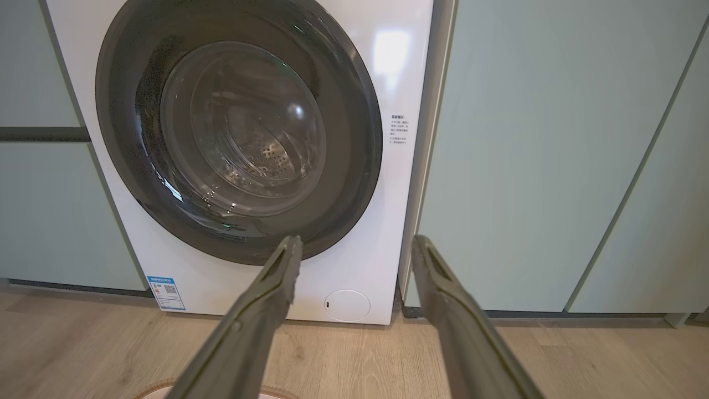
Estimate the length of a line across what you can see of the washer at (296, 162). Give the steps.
Real size ≈ 60.2 cm
Opposite edges: (98, 162), (411, 162)
Apparent size = 411 - 98 = 313 px
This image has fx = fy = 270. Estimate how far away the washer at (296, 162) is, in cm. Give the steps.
Distance = focal length × real size / apparent size = 270 × 60.2 / 313 = 51.9 cm
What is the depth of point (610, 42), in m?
0.432
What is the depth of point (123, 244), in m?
0.622
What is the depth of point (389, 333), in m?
0.703
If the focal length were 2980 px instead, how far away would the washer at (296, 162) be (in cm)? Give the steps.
Distance = focal length × real size / apparent size = 2980 × 60.2 / 313 = 573.2 cm
